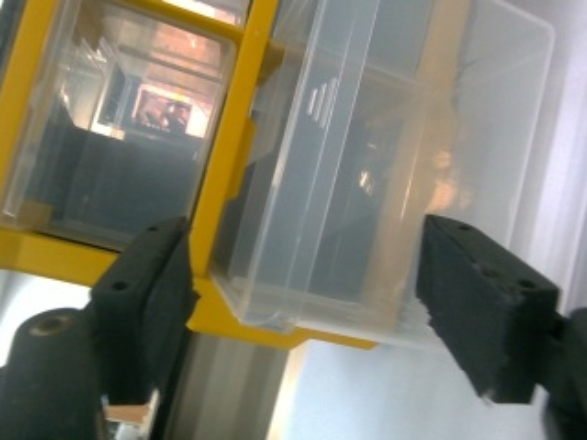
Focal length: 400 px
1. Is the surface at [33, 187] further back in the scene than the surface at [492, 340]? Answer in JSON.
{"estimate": true}
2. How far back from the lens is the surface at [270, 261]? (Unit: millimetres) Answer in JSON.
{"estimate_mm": 99}
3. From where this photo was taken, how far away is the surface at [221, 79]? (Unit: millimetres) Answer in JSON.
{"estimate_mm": 194}
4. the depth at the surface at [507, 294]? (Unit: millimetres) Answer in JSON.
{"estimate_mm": 73}
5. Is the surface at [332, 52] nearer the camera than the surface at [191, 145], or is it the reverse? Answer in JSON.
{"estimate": "surface at [332, 52]"}
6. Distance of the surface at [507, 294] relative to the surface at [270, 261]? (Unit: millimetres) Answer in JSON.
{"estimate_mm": 51}
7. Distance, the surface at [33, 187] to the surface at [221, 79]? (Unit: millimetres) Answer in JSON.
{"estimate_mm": 100}
